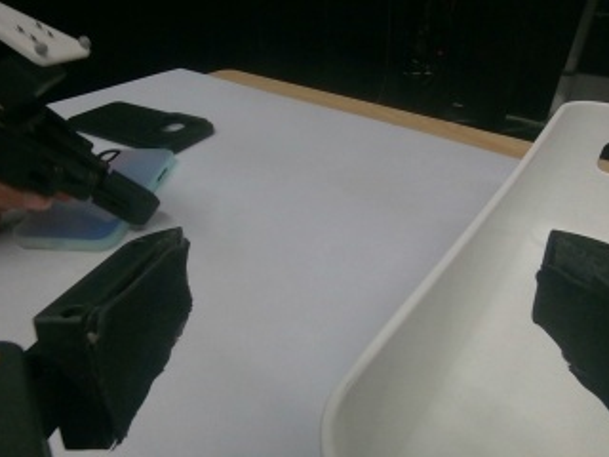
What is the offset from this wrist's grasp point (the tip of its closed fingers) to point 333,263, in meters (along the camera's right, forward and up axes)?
(0.007, 0.167, -0.015)

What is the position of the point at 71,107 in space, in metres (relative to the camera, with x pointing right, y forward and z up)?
(-0.296, 0.533, 0.154)

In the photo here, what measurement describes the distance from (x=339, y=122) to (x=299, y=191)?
153 mm

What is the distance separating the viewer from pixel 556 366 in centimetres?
20.8

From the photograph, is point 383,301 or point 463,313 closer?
point 463,313

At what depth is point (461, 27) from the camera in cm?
183.2

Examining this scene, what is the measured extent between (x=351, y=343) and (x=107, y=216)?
213 millimetres

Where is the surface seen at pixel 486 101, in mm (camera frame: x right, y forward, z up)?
(789, 1759, 549)

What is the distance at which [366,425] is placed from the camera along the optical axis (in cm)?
12.1

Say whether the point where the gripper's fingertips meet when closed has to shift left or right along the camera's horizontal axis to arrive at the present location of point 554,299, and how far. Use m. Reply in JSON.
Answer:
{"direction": "right", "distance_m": 0.039}

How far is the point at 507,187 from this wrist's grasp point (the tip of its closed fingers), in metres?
0.10

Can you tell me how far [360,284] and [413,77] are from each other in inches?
65.81

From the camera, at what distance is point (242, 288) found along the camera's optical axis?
261 mm

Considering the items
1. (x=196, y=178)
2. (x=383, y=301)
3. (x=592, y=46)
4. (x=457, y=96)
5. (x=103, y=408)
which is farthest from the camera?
(x=457, y=96)

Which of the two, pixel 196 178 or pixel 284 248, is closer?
pixel 284 248

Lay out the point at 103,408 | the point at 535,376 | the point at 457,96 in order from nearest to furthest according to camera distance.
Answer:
the point at 103,408 < the point at 535,376 < the point at 457,96

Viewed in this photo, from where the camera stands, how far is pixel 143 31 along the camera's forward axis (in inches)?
48.20

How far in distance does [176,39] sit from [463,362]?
139.4 cm

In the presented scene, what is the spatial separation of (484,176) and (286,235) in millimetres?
193

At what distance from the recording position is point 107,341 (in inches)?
2.59

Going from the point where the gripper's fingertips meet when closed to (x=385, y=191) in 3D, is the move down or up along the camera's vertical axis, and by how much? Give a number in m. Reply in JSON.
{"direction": "up", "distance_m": 0.040}

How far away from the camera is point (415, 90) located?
5.852 feet

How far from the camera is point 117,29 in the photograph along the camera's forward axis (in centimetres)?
114.8

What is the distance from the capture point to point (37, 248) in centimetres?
30.2

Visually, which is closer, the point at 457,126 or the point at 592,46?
the point at 457,126

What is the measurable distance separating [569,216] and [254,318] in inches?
8.90

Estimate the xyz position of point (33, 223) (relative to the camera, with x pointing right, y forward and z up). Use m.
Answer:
(-0.203, 0.315, 0.004)
